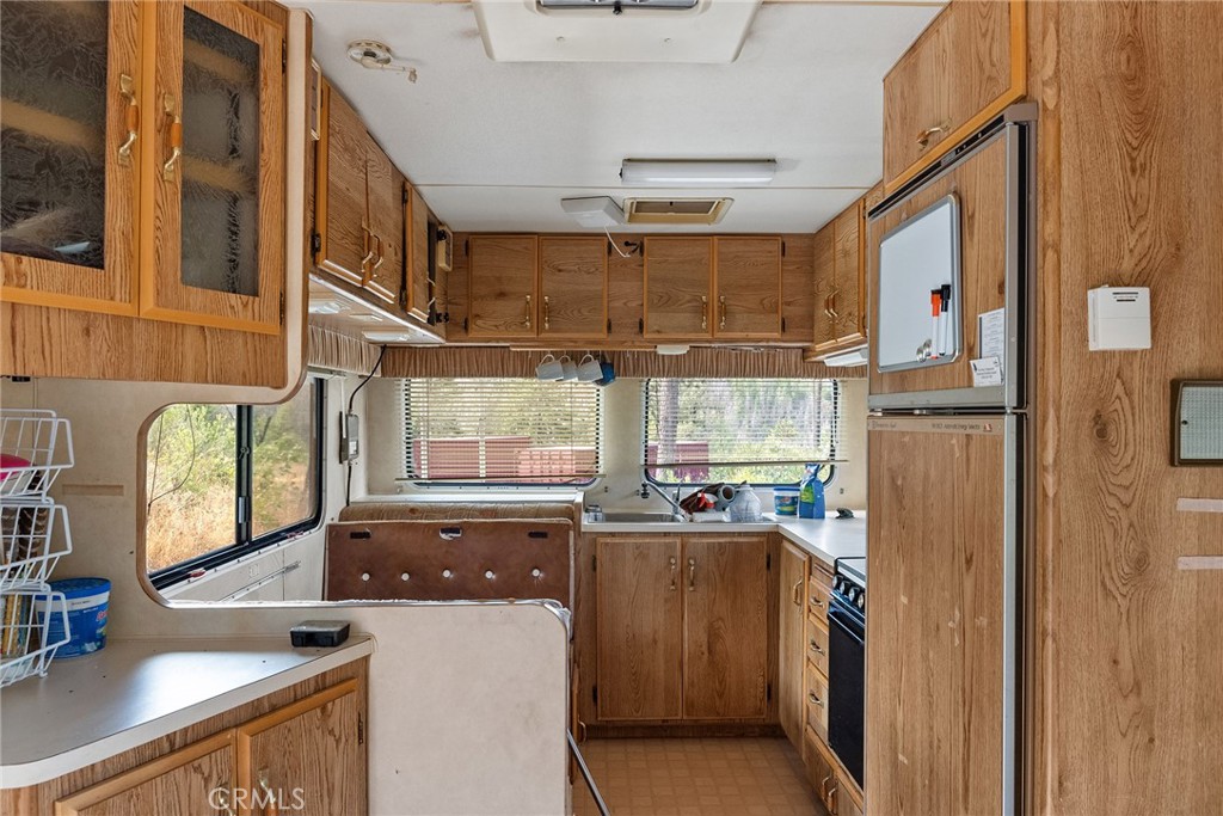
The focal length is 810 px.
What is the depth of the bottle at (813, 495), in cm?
327.7
